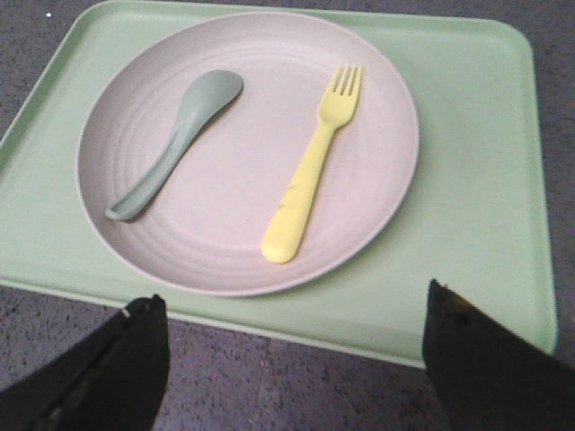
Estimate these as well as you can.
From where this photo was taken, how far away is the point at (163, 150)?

32.4 cm.

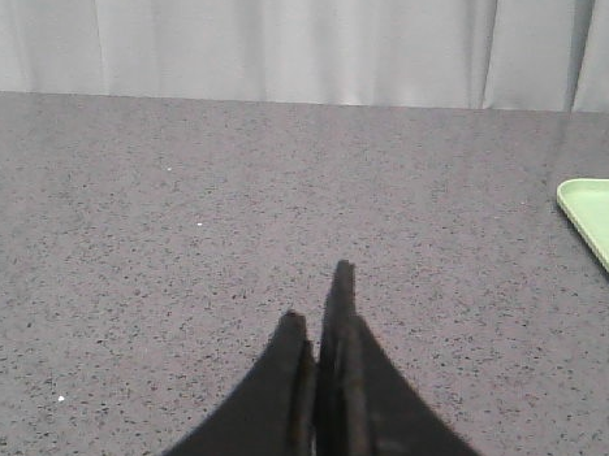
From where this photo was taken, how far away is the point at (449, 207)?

55.1 cm.

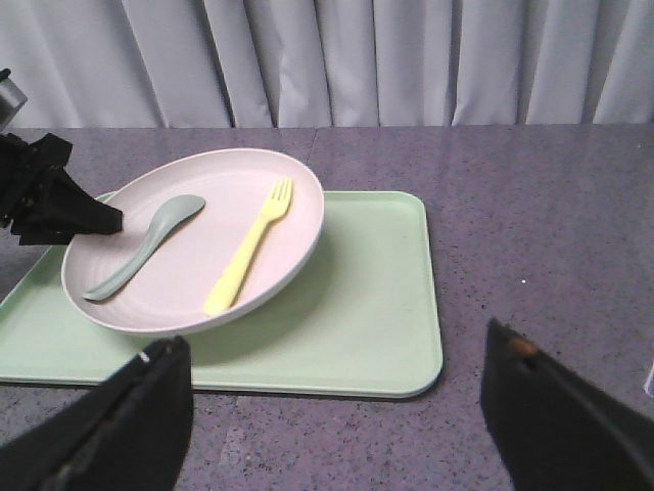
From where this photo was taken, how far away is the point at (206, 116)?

74.8 cm.

